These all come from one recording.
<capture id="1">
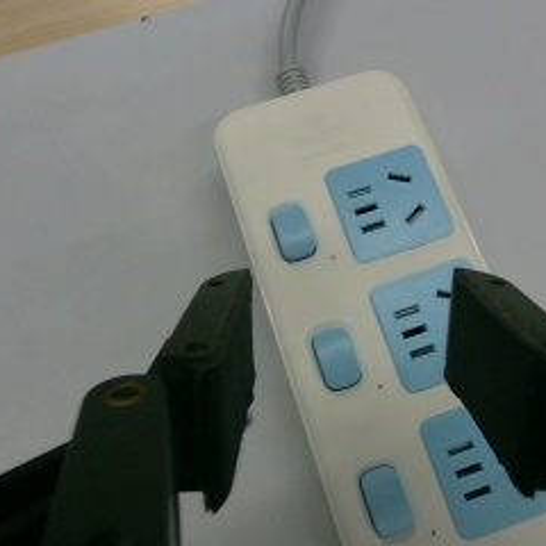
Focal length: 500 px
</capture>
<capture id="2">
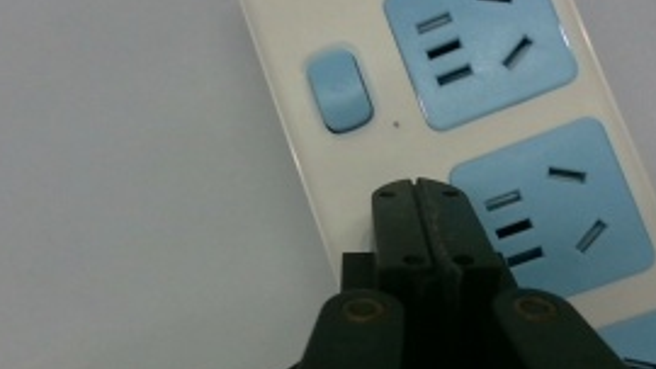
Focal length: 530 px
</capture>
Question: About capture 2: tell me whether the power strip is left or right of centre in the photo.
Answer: right

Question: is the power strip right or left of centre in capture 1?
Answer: right

